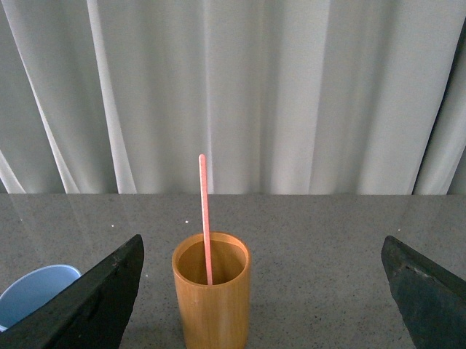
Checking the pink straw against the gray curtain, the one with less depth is the pink straw.
